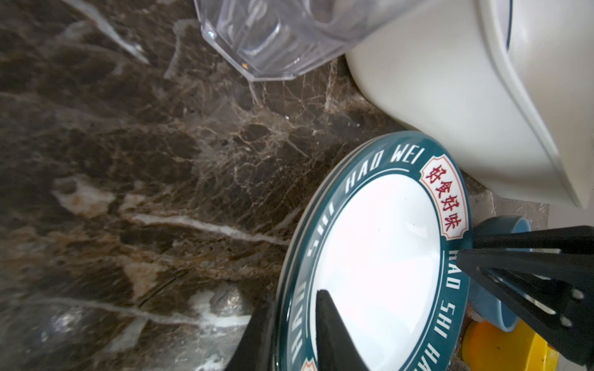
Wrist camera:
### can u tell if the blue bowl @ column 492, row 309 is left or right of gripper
Right.

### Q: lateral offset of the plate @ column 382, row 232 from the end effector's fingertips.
Right: 2.6 inches.

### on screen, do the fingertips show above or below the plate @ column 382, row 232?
Below.

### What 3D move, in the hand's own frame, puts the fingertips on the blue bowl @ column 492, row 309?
Right: 7.8 inches, down: 4.3 inches, forward: 2.7 inches.

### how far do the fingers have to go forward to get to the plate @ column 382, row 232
Approx. 2.3 inches.

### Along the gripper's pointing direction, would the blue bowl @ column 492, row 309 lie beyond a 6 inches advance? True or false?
False.

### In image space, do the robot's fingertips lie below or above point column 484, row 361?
Above.

